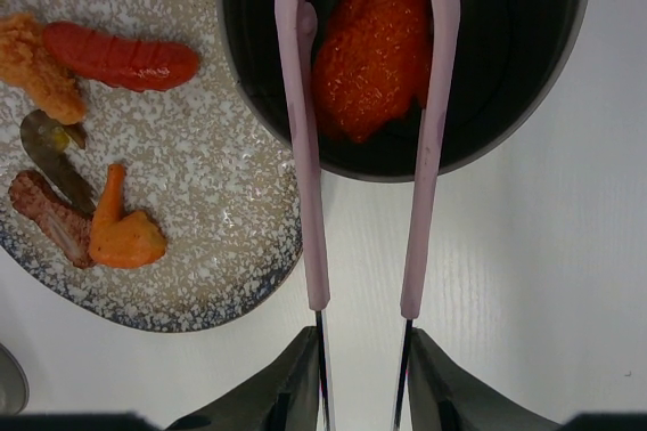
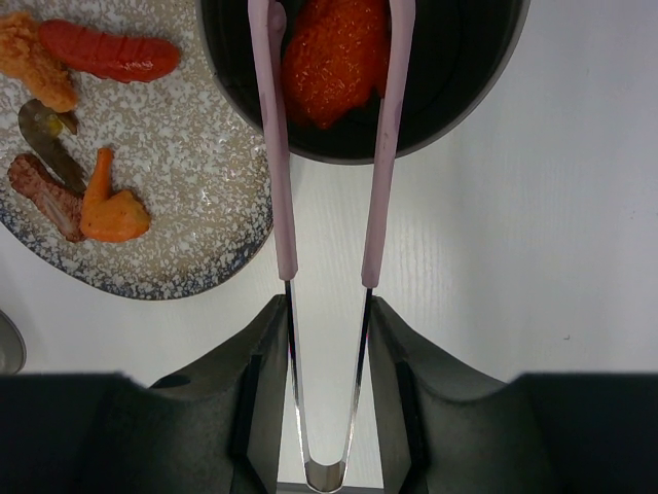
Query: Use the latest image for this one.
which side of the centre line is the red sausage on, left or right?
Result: left
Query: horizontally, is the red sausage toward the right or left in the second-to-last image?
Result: left
